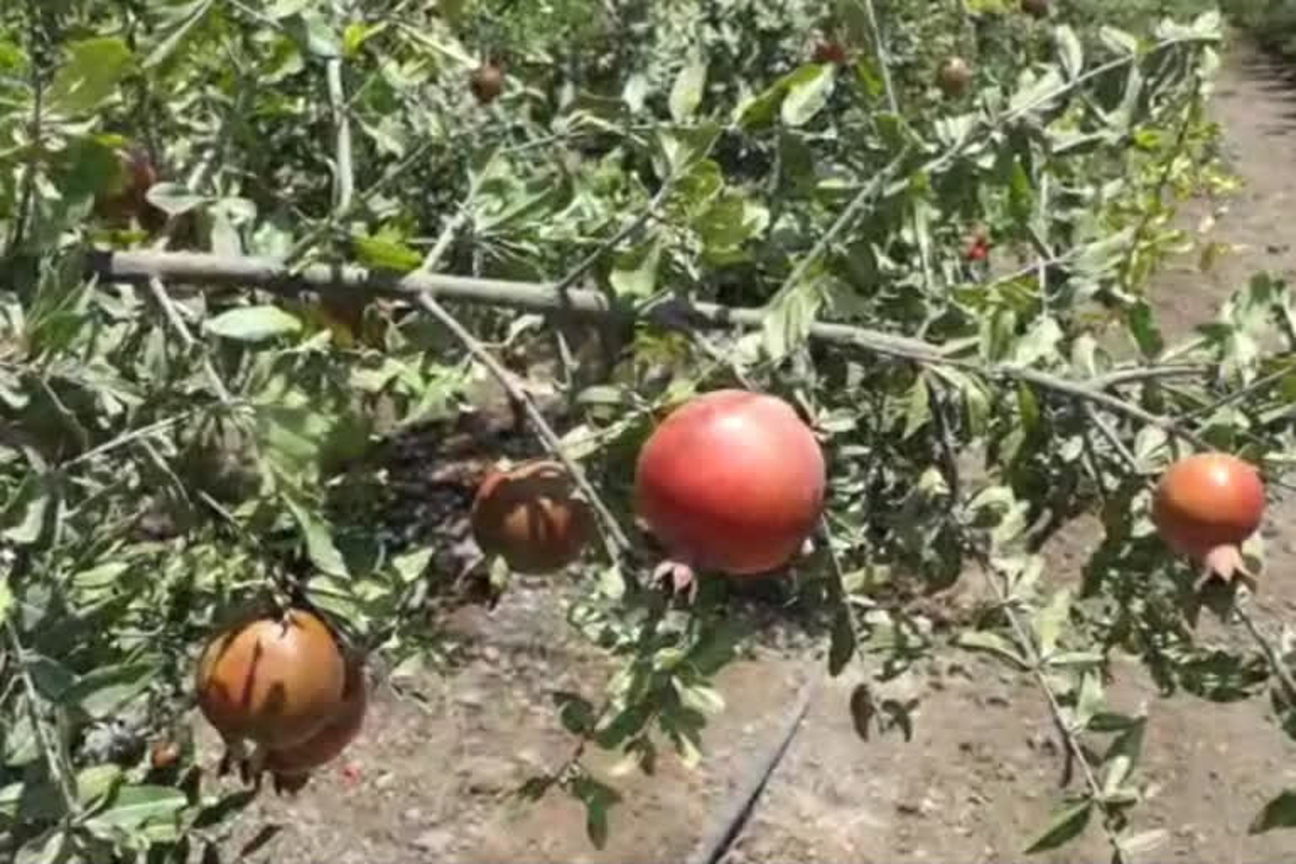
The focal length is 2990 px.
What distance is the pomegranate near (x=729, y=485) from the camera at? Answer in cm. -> 130.5 cm or so.
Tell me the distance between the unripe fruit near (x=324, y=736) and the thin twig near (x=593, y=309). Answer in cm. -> Close to 26.6 cm.
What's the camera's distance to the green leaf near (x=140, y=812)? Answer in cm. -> Depth: 133.1 cm.
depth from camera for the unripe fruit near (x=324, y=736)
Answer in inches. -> Roughly 59.6 in from the viewpoint.
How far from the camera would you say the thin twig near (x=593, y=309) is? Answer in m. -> Around 1.433 m.
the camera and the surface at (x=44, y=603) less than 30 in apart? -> no
